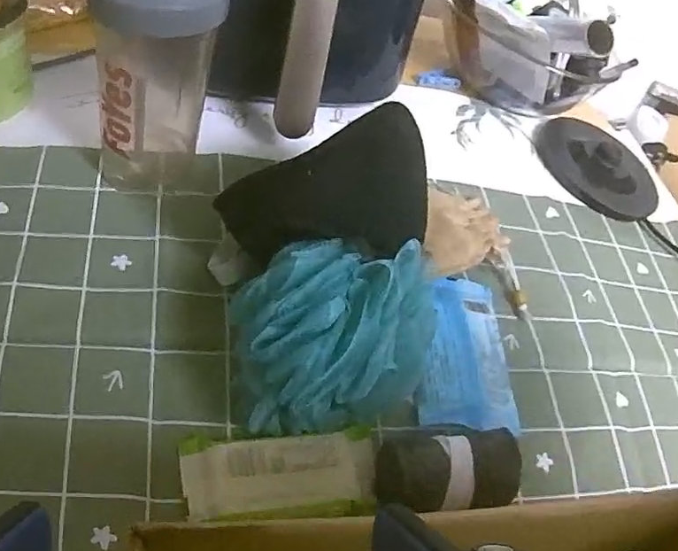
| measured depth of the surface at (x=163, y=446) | 14.2 inches. |
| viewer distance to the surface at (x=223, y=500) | 13.3 inches. |
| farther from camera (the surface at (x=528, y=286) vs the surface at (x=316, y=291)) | The surface at (x=528, y=286). |
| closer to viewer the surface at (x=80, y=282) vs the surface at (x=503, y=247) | The surface at (x=80, y=282). |
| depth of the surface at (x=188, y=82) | 16.6 inches. |
